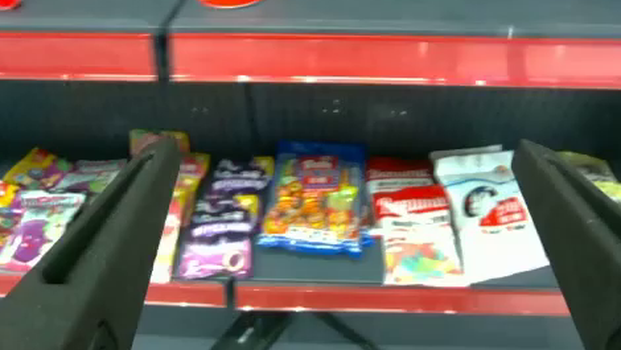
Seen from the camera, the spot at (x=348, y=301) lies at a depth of 66.3 cm.
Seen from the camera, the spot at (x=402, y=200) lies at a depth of 71.0 cm.
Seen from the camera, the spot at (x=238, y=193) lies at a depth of 75.2 cm.
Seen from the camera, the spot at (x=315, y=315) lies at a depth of 101.8 cm.
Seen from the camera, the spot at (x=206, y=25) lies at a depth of 36.6 cm.
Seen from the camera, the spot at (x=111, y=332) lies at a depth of 8.5 cm.
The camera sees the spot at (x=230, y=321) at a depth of 98.8 cm.
